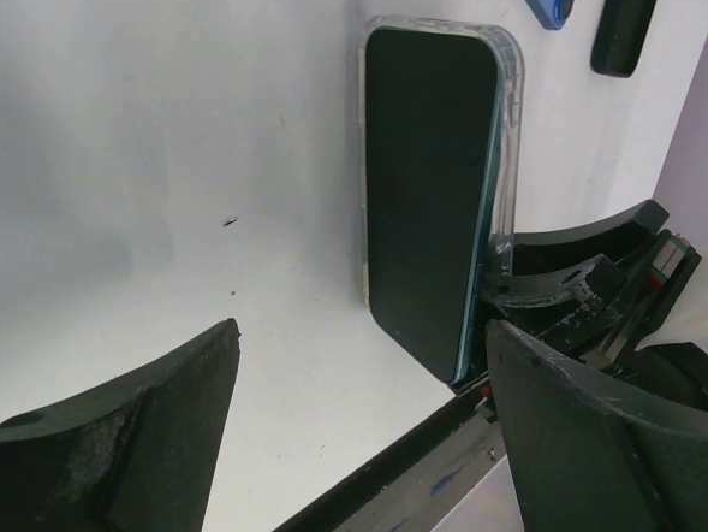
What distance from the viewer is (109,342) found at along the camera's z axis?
16.5 cm

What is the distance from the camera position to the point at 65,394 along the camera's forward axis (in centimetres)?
16.1

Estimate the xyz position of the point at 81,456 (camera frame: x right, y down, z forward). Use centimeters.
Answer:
(-4.0, 2.8, 6.9)

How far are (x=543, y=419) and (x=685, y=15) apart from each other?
562 mm

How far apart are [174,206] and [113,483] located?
10.7 cm

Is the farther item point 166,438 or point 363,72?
point 363,72

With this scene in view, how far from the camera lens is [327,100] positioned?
19.5 centimetres

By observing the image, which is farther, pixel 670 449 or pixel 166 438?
pixel 166 438

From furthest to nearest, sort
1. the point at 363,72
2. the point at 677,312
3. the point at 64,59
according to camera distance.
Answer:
the point at 363,72 → the point at 677,312 → the point at 64,59

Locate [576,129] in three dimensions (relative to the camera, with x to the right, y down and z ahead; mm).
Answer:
(182, -112, 380)

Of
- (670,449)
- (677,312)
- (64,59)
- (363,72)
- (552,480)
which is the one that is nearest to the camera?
(670,449)

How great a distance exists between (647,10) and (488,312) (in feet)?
1.091

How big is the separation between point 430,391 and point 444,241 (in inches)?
7.93

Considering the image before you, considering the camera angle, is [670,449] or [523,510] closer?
[670,449]

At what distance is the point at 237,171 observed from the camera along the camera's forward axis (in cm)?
17.8

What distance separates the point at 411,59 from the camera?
0.168 meters

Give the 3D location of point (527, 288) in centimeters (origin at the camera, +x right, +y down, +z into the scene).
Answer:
(6.8, 0.9, 18.1)

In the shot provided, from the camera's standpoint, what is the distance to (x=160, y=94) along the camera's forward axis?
0.149m

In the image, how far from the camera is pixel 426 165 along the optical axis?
18.2 centimetres

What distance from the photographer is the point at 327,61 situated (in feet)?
0.618

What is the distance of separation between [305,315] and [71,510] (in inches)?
6.52

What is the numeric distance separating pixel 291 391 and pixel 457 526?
1.264 feet

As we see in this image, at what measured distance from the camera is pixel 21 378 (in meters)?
0.149
